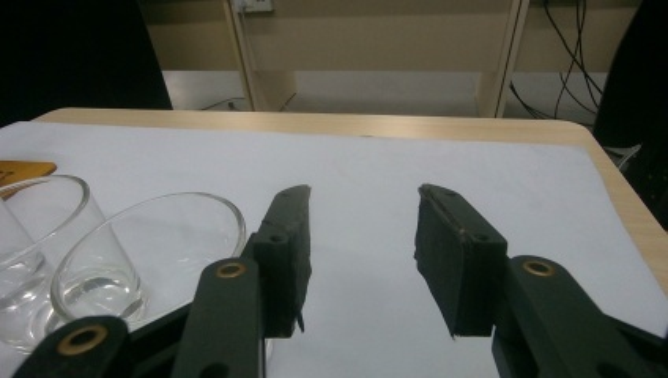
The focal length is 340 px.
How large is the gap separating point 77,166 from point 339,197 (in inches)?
11.79

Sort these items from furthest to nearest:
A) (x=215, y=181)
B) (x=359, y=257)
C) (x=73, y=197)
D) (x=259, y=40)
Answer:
(x=259, y=40) > (x=215, y=181) > (x=359, y=257) > (x=73, y=197)

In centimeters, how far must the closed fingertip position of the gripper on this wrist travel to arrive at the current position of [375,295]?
11.6

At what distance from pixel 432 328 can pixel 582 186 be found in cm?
19.1

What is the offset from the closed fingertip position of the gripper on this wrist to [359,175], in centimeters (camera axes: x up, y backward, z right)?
(1.9, -20.4, 1.5)

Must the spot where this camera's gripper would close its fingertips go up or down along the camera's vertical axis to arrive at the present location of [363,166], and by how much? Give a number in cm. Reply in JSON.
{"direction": "up", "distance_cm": 2.9}

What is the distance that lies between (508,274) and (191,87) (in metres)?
2.869

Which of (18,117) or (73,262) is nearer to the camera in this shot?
(73,262)

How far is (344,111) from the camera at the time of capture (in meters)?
2.055

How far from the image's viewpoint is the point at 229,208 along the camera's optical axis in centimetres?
15.4

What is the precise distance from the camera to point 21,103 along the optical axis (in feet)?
3.693

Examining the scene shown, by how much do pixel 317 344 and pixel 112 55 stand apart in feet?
4.946

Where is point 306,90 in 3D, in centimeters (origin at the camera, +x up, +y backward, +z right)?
(68.1, -236.2, -19.1)

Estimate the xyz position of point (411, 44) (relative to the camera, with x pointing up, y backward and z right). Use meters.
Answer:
(0.623, -1.471, 0.335)

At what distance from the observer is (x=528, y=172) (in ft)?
0.988

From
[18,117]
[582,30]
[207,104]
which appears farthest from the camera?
[207,104]

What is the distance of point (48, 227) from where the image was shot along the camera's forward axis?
19.3cm

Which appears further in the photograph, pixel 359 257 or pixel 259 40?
pixel 259 40

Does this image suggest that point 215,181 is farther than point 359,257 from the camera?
Yes

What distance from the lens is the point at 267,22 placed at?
1.548 meters

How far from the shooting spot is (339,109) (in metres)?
2.074

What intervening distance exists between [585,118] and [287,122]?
5.993 feet

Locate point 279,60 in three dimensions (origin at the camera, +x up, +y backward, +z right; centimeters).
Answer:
(62.2, -165.2, -26.3)

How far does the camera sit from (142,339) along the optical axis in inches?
2.38

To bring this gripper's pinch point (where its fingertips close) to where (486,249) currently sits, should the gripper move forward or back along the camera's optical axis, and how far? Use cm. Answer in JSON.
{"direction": "back", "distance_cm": 4.3}

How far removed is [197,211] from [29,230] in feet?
0.368

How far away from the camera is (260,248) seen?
7.3cm
